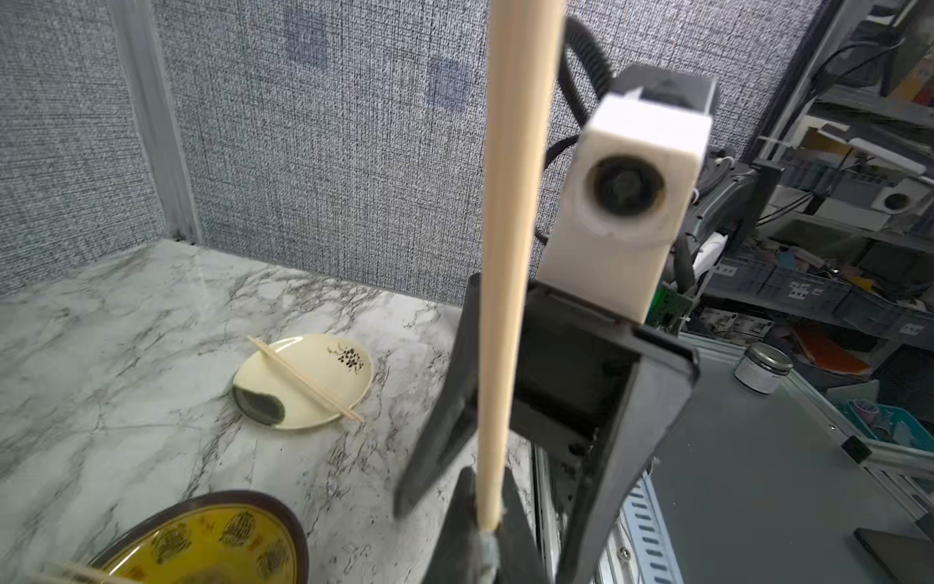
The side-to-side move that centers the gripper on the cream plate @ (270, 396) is 23 cm left.
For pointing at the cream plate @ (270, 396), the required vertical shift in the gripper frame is down.
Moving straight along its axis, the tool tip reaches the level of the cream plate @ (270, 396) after 21 cm.
